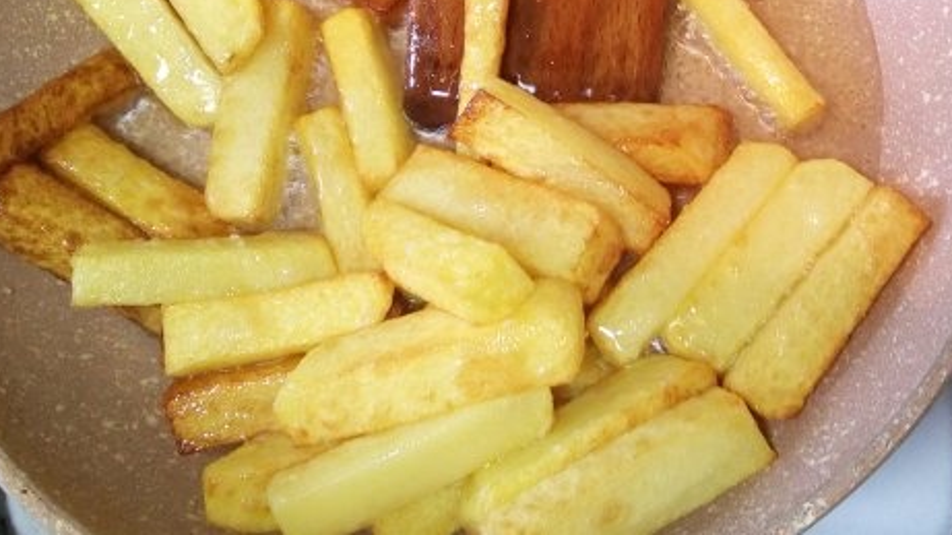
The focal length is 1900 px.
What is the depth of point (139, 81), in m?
0.501
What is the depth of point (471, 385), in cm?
42.5
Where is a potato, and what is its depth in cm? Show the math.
Location: (430, 366)
Edges: (273, 407), (583, 325)
Apparent size = √((583 - 273)² + (407 - 325)²) = 321 px
Physical size ≈ 7.2 cm
Depth = focal length · physical size / apparent size = 1900 · 7.2 / 321 = 42.6 cm
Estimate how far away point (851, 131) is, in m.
0.496
